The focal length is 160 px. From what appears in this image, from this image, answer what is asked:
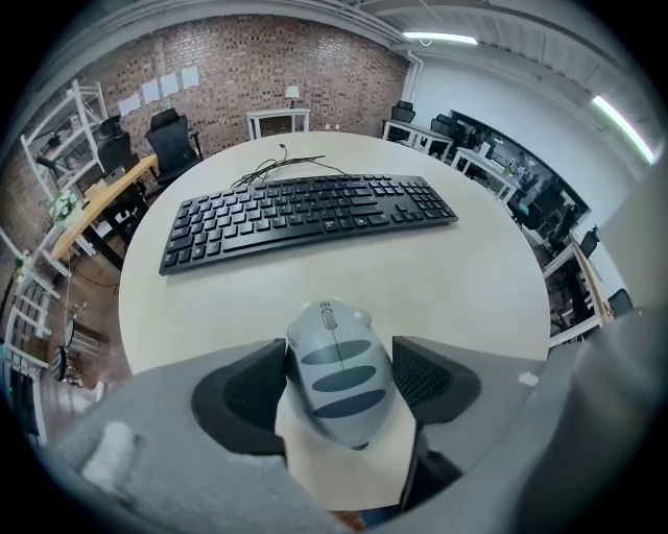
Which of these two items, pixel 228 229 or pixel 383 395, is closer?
pixel 383 395

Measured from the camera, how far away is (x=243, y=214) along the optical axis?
0.168 m

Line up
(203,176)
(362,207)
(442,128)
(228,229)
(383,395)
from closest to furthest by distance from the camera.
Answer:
1. (383,395)
2. (228,229)
3. (362,207)
4. (203,176)
5. (442,128)

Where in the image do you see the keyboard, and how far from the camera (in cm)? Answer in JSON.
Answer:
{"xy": [302, 214], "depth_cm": 18.3}

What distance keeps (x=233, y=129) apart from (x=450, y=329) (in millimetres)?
3080

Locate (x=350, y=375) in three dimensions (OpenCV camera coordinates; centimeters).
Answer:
(0.7, 6.0, 7.0)

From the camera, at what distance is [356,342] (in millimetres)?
74

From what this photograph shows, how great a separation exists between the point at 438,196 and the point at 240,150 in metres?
0.571

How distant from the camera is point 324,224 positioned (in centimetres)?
17.6

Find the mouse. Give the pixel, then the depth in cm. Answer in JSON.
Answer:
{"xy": [337, 368], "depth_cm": 7.1}

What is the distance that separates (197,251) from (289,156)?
33.8 cm

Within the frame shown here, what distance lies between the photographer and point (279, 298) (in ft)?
0.446

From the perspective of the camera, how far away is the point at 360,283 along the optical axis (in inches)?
6.06

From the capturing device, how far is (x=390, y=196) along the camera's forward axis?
22.7 cm

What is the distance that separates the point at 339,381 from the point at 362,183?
24.9cm

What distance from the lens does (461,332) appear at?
13.1 centimetres

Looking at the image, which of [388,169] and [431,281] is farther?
[388,169]

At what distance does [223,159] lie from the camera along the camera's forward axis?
1.152 ft

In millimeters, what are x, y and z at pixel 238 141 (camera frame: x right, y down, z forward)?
(-1551, -1883, 1874)
